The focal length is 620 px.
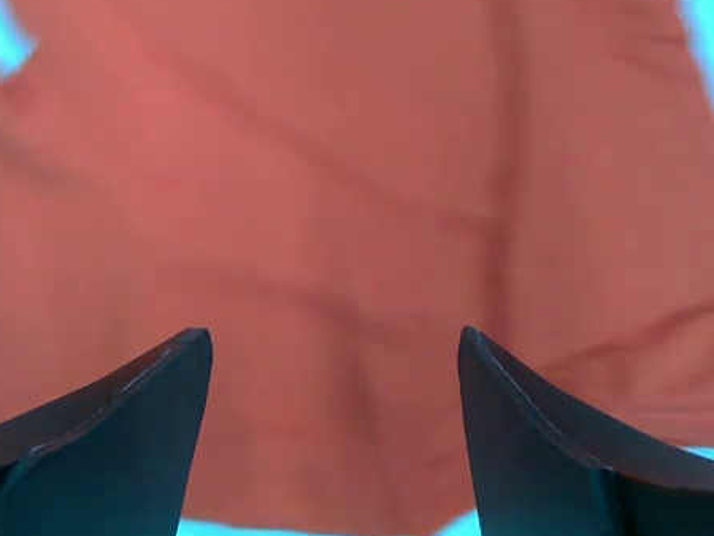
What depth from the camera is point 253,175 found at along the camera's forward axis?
283 millimetres

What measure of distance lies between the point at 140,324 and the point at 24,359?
5.0cm

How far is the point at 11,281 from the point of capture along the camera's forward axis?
10.50 inches

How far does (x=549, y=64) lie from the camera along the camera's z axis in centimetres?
29.8

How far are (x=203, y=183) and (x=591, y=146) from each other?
0.607ft

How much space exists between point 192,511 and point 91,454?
19.7 centimetres

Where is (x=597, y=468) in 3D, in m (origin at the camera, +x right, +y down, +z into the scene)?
(0.028, 0.023, 0.070)

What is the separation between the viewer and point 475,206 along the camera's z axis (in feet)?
0.957

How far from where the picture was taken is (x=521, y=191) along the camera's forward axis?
0.968 feet

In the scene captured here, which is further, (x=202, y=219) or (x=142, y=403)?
(x=202, y=219)

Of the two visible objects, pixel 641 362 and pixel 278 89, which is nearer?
pixel 641 362

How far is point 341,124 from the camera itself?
29.1cm

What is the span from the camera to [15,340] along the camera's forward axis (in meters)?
0.264

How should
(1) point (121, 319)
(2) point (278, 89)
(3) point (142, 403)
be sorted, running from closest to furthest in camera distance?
(3) point (142, 403), (1) point (121, 319), (2) point (278, 89)

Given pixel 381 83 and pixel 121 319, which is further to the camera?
pixel 381 83

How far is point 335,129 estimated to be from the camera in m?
0.290

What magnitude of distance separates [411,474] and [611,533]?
0.221 metres

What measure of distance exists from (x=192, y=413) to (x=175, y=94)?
19.2cm

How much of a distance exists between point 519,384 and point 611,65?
0.811 ft

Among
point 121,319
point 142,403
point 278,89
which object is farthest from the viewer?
point 278,89

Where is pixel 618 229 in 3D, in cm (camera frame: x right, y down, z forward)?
(12.6, -1.9, 29.8)

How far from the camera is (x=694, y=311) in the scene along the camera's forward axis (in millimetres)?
287

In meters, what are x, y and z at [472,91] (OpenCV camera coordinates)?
(0.055, -0.085, 0.298)
